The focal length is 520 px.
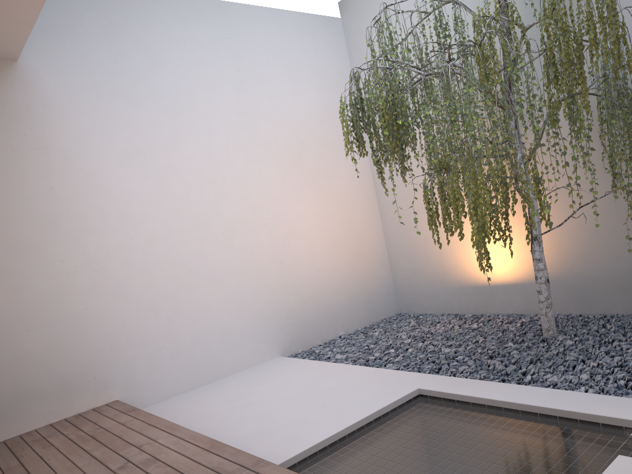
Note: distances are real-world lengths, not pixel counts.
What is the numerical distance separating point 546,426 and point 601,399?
1.03 ft

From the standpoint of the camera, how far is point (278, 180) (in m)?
5.23

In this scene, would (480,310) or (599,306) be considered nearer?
(599,306)

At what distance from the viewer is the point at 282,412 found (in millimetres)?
3426

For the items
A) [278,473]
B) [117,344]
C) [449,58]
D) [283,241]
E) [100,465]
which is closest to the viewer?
[278,473]

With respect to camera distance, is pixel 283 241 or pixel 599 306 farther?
pixel 283 241

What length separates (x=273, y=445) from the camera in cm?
291

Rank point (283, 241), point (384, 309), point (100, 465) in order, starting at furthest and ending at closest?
1. point (384, 309)
2. point (283, 241)
3. point (100, 465)

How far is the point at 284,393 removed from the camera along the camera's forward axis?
12.6 ft

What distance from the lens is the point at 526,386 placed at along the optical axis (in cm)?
268

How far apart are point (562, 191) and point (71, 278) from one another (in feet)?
12.0

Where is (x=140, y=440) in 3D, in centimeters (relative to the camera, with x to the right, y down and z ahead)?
(-93, 114, 320)

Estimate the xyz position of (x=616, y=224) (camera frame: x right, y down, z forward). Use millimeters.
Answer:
(2200, -111, 3515)

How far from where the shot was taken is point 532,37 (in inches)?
153

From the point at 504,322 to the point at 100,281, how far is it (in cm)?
314

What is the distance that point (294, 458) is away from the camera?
8.82 feet

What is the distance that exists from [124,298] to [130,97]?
1.54m

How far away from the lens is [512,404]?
253 centimetres

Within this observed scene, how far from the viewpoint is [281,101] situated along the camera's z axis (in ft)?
17.5

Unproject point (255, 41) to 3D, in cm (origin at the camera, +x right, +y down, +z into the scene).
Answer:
(-55, -178, 525)

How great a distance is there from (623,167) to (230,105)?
134 inches

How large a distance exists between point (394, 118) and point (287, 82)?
2.45 metres

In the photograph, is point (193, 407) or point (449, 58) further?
point (193, 407)
